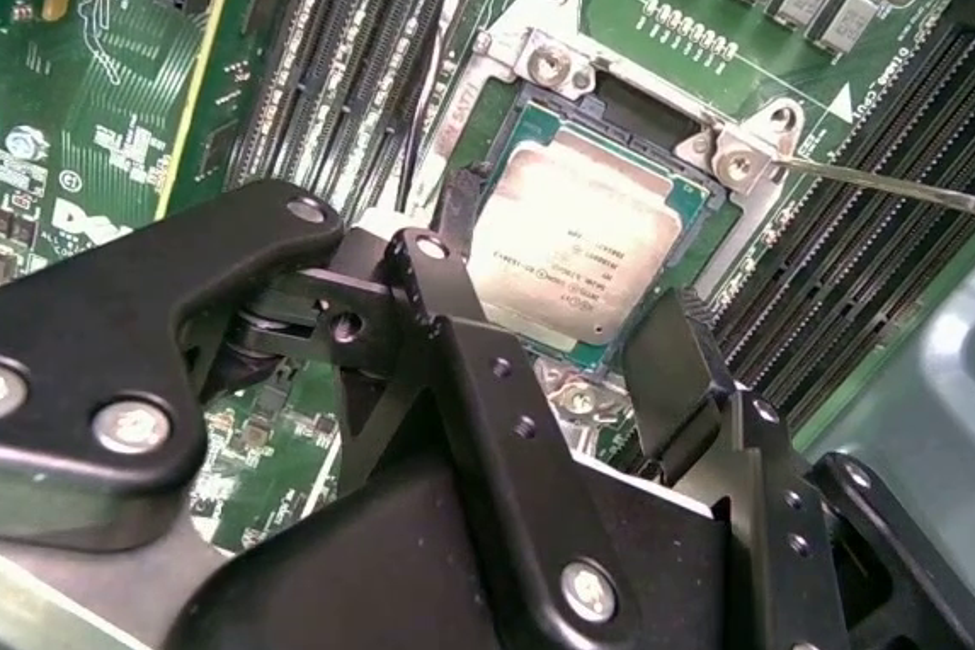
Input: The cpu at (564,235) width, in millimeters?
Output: 43
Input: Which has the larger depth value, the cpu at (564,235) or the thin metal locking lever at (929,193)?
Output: cpu
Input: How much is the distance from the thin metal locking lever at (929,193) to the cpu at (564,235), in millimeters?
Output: 72
